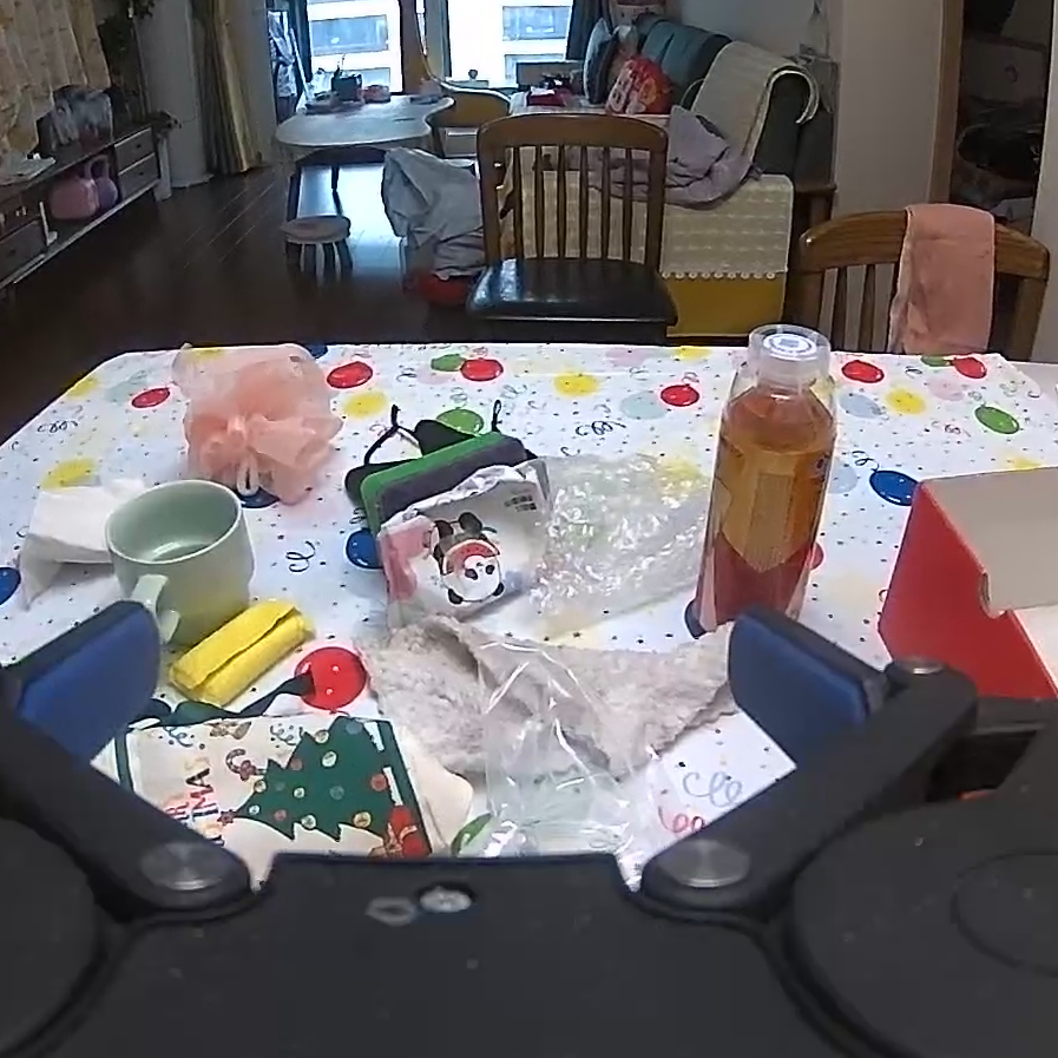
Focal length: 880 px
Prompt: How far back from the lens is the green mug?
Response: 48.7 cm.

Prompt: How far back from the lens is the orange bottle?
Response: 44.0 cm.

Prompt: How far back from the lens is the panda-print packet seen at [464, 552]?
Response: 54.7 cm.

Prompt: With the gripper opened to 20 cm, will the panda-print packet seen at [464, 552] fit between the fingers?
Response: Yes.

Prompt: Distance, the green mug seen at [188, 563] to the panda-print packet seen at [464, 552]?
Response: 17.1 cm.

